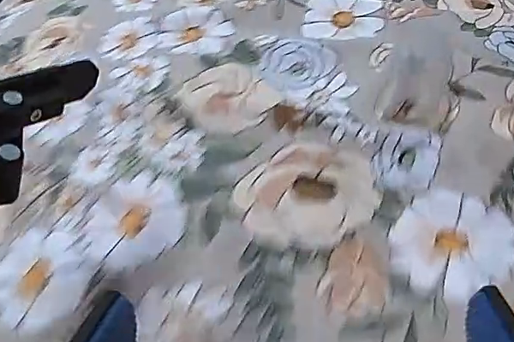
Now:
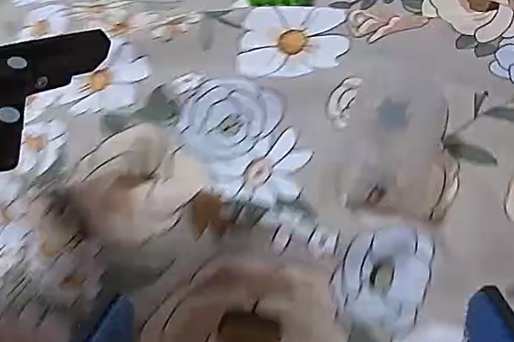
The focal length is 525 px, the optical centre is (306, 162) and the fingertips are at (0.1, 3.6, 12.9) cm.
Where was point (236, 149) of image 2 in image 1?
[302, 83]
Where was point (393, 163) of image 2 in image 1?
[414, 94]
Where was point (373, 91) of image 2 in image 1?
[401, 51]
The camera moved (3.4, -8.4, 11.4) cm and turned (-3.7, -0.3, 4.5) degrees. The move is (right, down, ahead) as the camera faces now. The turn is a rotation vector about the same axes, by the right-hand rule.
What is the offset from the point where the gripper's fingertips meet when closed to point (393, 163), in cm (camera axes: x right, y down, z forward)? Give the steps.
Same point in image 1: (414, 94)
Lens distortion: small
Corrected for the turn = (414, 94) rotated by (3.7, 0.3, -4.5) degrees = (411, 51)
Parallax in y = 51 − 163 = -112 px
Pixels from centre = 51 − 162 = -111 px
Depth = (focal length × move down − pixels from centre × move ahead) ÷ parallax = (525 × (-8.4) − (-111) × 11.4) ÷ (-112) = (-4410 − (-1265.4)) ÷ (-112) = -3144.6 ÷ (-112) = 28.1 cm
Right of the camera = (x − centre x) × depth ÷ focal length = (393 − 306) × 28.1 ÷ 525 = 4.7 cm
Down from the camera = (y − centre y) × depth ÷ focal length = (163 − 162) × 28.1 ÷ 525 = 0.1 cm
Offset = (right, down, depth) − fingertips = (4.7, 0.1, 28.1) − (0.1, 3.6, 12.9) = (4.6, -3.5, 15.2) cm
Would the fingertips close on that exact spot? no
